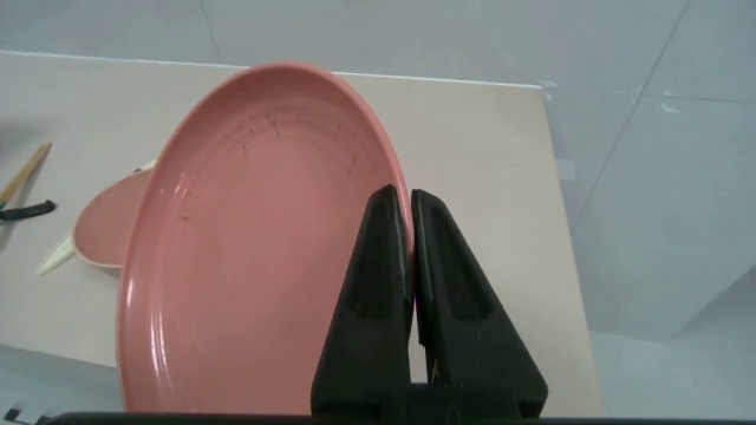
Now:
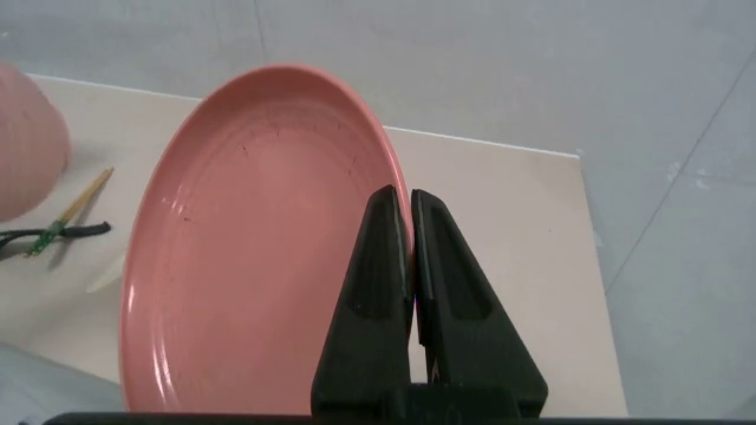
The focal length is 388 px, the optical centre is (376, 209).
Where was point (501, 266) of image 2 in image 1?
[467, 205]
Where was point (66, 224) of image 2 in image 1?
[5, 207]
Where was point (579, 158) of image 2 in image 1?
[542, 89]
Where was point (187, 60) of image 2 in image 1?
[116, 16]
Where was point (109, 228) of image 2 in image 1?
[53, 207]
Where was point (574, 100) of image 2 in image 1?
[534, 27]
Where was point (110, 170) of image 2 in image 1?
[47, 146]
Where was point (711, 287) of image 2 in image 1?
[673, 207]
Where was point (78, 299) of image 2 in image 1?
[28, 283]
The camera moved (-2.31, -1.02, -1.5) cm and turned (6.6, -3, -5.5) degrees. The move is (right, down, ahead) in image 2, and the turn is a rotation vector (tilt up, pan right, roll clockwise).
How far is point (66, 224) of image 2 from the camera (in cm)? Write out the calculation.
Same point in image 1: (5, 207)
Lens distortion: small
Corrected for the turn = (5, 207) rotated by (-6.6, 3, 5.5) degrees = (41, 218)
Parallax in x = 41 - 66 = -25 px
Pixels from centre = 41 - 376 = -335 px
Depth = (focal length * move right - pixels from centre * move ahead) / parallax = (388 * (-2.31) - (-335) * (-1.5)) / (-25) = (-896.28 - 502.5) / (-25) = -1398.78 / (-25) = 56.0 cm
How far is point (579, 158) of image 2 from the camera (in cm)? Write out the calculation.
Same point in image 1: (542, 89)
Lens distortion: small
Corrected for the turn = (542, 89) rotated by (-6.6, 3, 5.5) degrees = (571, 151)
Parallax in x = 571 - 579 = -8 px, too small to triangulate
Estimated depth ~ 70.7 cm
